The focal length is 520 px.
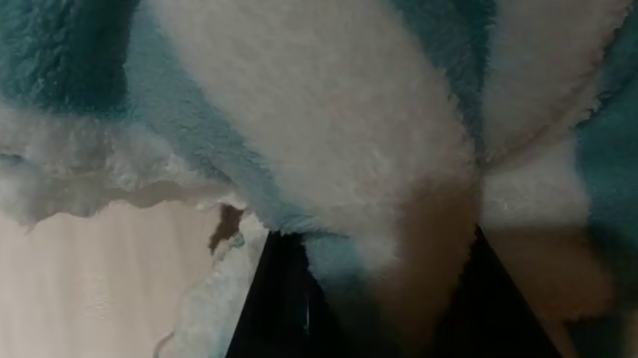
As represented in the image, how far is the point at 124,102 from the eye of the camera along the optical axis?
0.319ft

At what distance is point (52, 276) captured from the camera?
0.696 ft

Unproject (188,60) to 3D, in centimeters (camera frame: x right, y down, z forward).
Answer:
(-2.1, -1.9, 8.5)

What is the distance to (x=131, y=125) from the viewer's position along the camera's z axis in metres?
0.099

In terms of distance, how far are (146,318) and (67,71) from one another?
0.144 metres

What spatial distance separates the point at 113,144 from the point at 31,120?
1.4 cm

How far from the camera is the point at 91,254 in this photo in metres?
0.216

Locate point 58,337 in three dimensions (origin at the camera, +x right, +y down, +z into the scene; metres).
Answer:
(-0.104, 0.063, 0.205)

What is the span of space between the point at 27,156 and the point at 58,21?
0.028 meters

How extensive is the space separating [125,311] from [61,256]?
0.036 m

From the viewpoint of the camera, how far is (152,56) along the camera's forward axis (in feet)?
0.290

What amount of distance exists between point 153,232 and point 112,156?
0.406ft

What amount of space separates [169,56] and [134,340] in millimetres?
155

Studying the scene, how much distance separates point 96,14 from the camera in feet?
0.280

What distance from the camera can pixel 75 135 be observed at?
97 mm

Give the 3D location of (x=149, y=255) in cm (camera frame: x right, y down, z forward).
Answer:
(-7.1, 3.2, 21.7)

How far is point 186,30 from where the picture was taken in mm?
83

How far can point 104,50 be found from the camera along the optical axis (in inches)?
3.53
